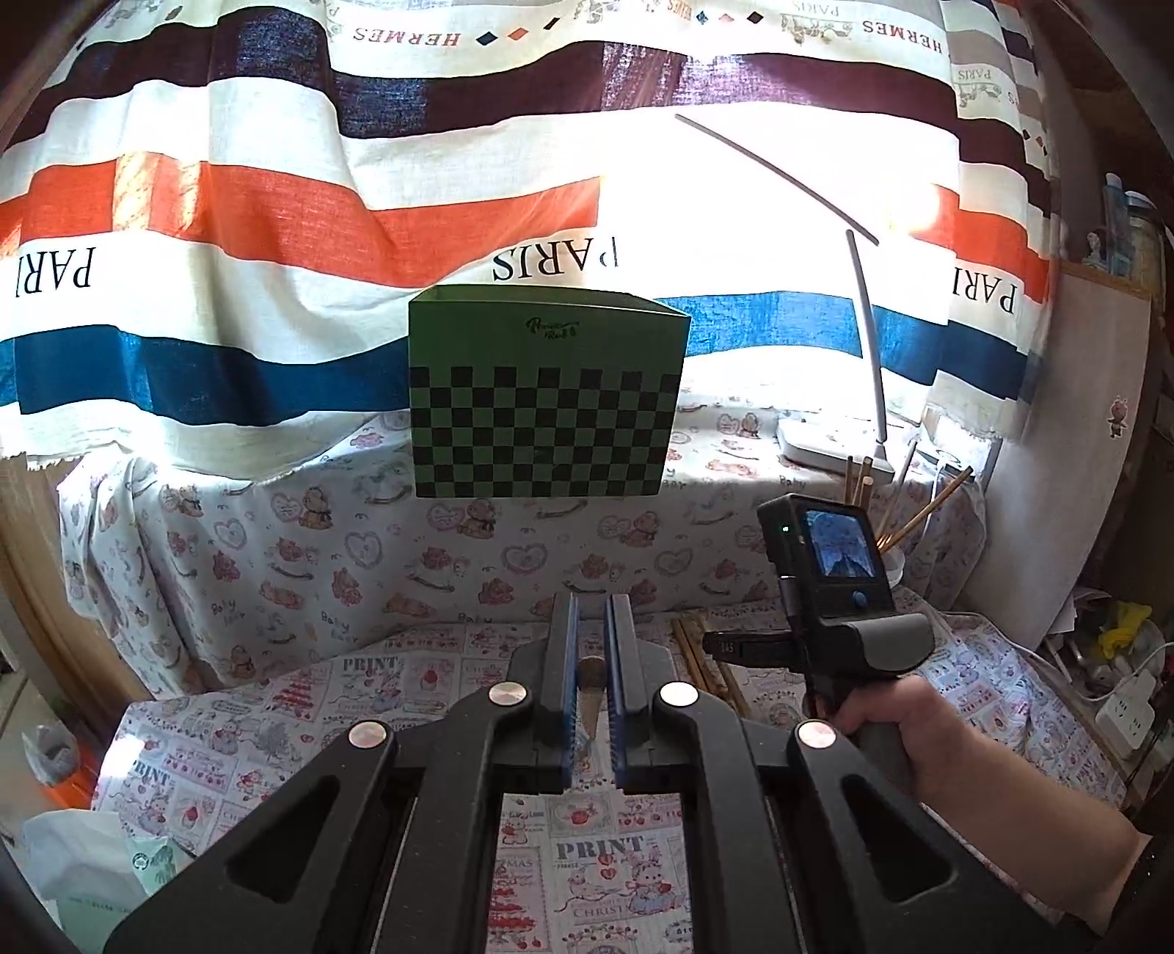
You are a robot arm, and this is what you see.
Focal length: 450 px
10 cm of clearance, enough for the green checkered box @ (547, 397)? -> no
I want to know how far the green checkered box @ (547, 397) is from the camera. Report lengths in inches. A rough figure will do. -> 11 in from the camera.
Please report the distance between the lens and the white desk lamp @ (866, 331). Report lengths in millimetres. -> Roughly 357 mm from the viewpoint.
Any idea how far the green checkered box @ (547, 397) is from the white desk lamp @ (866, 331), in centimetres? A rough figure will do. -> Looks like 32 cm.
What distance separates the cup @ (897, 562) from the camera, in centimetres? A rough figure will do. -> It's roughly 36 cm from the lens.
